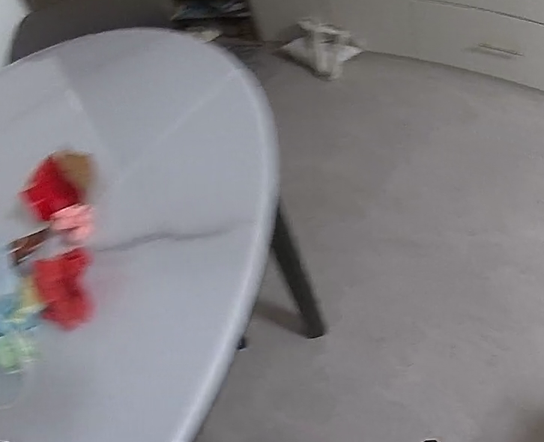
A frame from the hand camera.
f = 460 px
Tell me how far into the scene the spot at (x=509, y=335) sits, measured from the camera. I need it in mm. Just the number.

1019

Where in the image do you see the table, and how far from the camera (in mm)? Don't guess: give 'None' if it isn't shown.

(x=104, y=424), 285 millimetres

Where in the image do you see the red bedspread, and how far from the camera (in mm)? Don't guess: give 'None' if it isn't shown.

None

